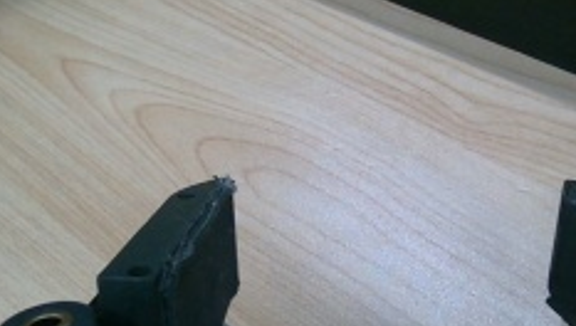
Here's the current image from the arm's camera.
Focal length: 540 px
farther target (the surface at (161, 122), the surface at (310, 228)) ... The surface at (161, 122)
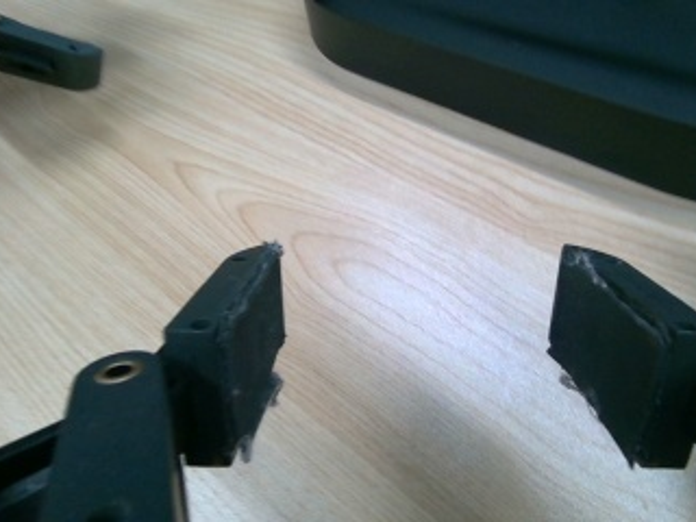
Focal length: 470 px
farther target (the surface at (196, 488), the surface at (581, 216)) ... The surface at (581, 216)
